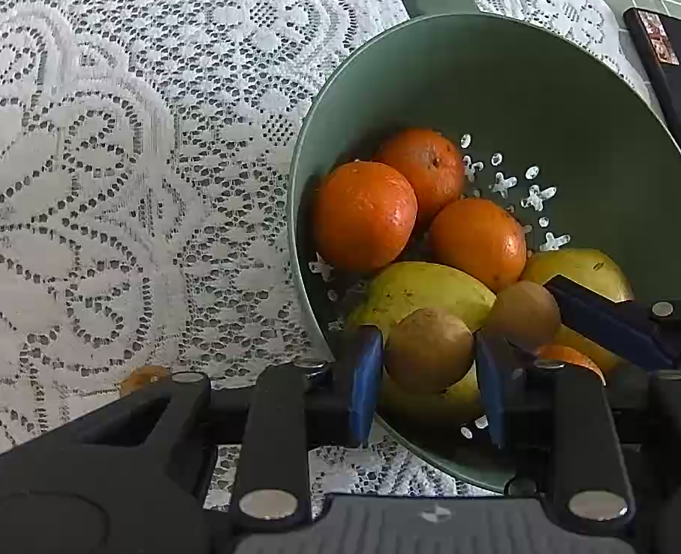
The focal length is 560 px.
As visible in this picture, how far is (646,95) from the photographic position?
35.7 cm

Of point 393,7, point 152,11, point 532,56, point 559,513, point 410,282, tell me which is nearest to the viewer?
point 559,513

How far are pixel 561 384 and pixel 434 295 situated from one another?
0.358 feet

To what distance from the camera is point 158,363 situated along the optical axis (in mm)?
229

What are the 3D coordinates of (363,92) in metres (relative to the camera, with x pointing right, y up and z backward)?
(0.008, 0.072, -0.213)

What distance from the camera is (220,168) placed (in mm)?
258

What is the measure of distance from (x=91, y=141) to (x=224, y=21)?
9.8 cm

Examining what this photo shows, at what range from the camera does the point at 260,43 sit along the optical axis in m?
0.281

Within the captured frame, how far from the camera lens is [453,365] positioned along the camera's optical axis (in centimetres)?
14.8

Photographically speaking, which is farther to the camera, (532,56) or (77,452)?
(532,56)

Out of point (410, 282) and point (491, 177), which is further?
point (491, 177)

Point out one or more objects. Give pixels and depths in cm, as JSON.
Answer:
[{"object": "kiwi", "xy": [428, 350], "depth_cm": 14.9}]

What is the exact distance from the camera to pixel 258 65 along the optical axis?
27.9 cm

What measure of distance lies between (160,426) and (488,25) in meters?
0.210

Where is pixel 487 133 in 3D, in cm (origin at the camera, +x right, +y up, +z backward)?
(7.7, 7.5, -28.0)

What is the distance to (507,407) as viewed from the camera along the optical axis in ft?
0.337

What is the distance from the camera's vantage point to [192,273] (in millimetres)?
244

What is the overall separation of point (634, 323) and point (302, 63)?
213 millimetres
